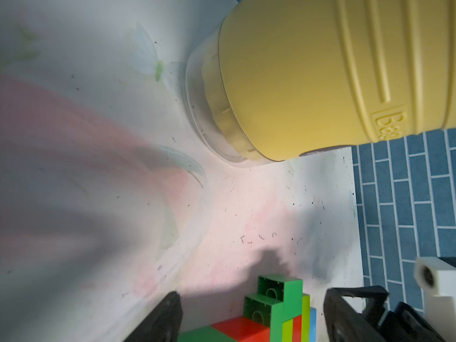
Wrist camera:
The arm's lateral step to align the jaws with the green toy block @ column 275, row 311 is 21 mm to the right.
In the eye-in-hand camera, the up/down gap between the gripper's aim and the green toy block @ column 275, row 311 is 81 mm down.
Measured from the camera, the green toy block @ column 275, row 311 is 168 mm away.
